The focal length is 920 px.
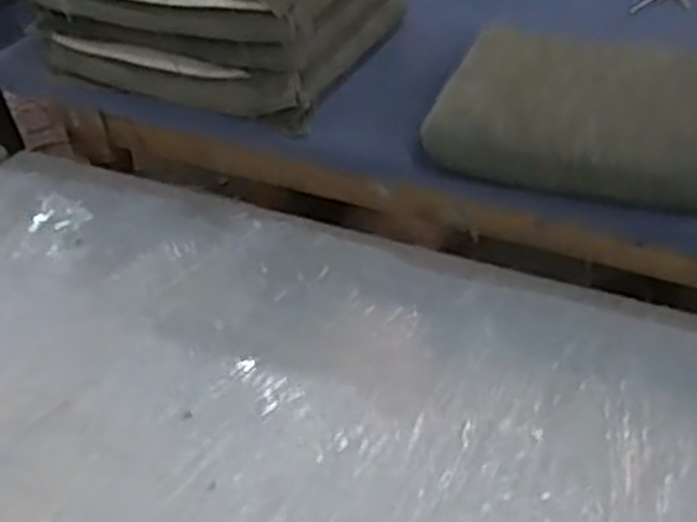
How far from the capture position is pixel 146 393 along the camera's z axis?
45.41 inches

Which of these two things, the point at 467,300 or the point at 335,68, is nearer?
the point at 467,300

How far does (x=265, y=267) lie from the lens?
4.283 ft

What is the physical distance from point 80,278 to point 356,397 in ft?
1.48

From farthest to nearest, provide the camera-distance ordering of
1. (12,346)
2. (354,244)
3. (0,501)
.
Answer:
(354,244), (12,346), (0,501)

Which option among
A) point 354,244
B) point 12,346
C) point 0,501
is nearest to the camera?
point 0,501

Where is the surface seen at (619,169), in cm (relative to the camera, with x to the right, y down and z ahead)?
(35.3, -11.9, 116.3)

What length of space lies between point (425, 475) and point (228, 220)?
0.55m

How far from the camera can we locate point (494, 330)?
3.891ft

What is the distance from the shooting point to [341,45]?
139.7cm

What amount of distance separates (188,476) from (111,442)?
0.357 ft

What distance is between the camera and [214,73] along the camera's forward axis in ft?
4.42

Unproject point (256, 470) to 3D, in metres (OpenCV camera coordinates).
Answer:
(-0.103, 0.239, 1.060)

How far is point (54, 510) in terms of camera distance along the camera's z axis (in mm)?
1035

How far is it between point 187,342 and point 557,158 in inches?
21.36

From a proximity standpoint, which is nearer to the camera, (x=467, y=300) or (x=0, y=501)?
(x=0, y=501)

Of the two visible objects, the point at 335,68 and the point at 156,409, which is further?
the point at 335,68

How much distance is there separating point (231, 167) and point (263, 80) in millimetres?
228

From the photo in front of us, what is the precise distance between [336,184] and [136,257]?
31.2 centimetres

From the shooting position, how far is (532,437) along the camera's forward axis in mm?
1047

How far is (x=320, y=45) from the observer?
4.412ft

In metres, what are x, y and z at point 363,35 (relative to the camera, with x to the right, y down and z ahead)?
(0.026, -0.359, 1.451)

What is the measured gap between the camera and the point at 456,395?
1.11 metres
